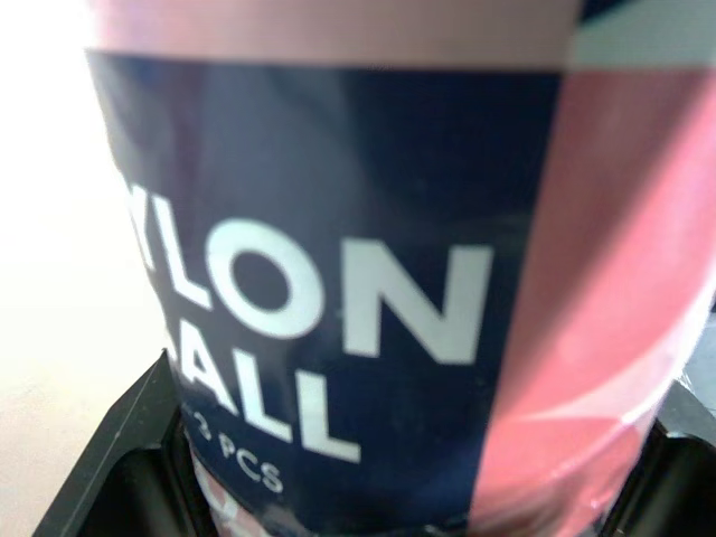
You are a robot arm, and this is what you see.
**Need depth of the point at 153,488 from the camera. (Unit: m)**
~0.061 m

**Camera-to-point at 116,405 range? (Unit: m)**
~0.066 m

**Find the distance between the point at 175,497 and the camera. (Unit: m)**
~0.063 m

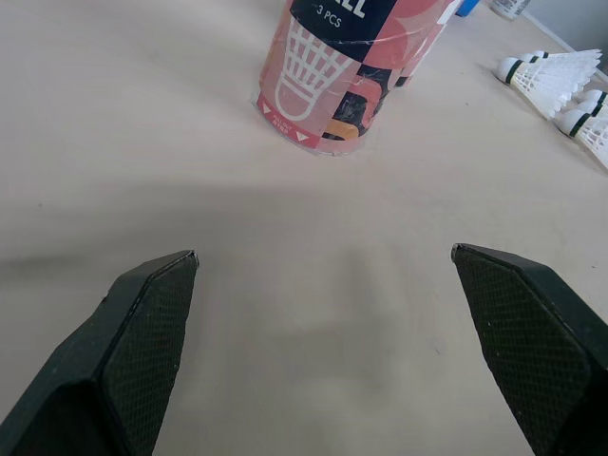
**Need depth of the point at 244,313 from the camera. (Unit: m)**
~0.122 m

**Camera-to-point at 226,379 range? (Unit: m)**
~0.103 m

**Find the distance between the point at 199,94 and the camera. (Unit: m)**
~0.190 m

